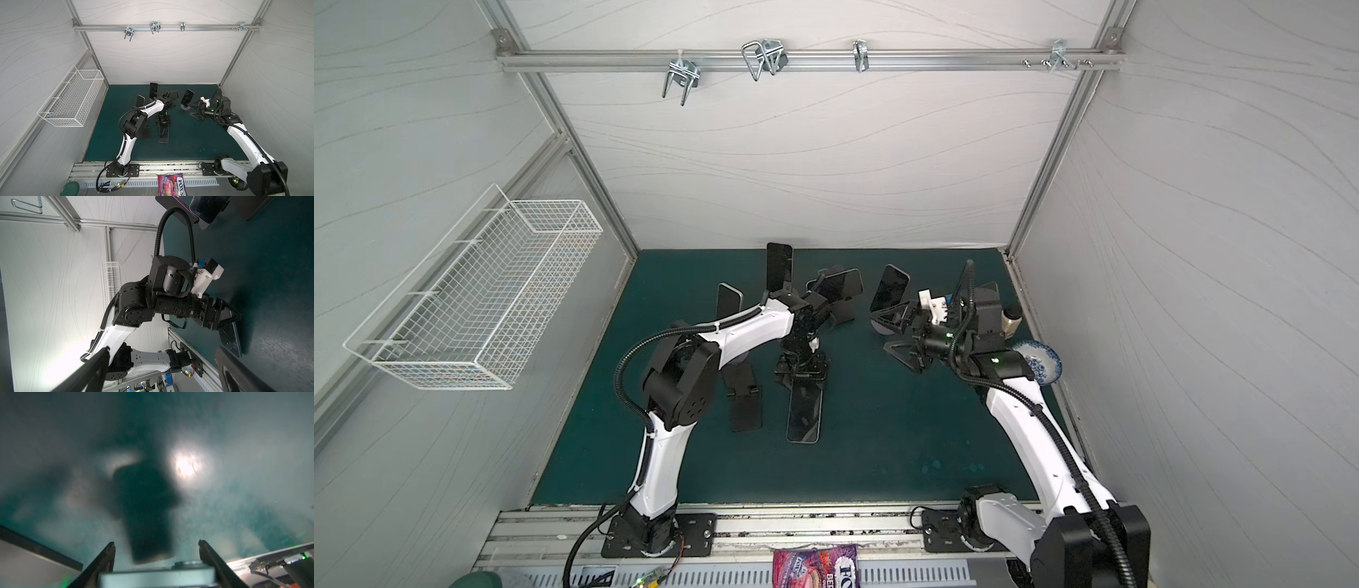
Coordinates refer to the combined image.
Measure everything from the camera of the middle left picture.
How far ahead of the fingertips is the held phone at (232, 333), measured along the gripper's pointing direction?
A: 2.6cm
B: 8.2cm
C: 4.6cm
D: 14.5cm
D
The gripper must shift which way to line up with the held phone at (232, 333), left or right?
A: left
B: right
B
